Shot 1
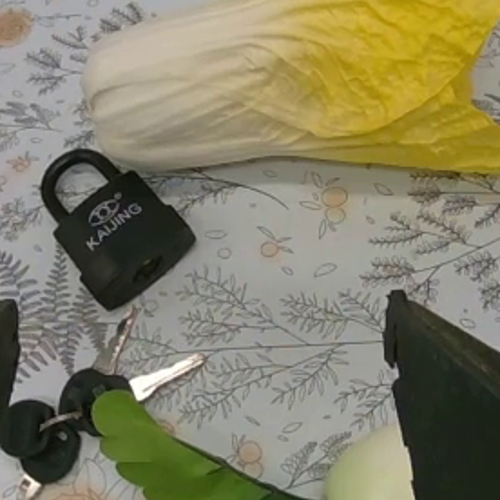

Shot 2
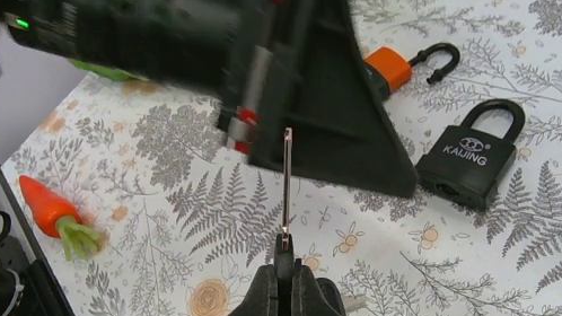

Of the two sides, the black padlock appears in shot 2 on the right.
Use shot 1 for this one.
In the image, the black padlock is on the left.
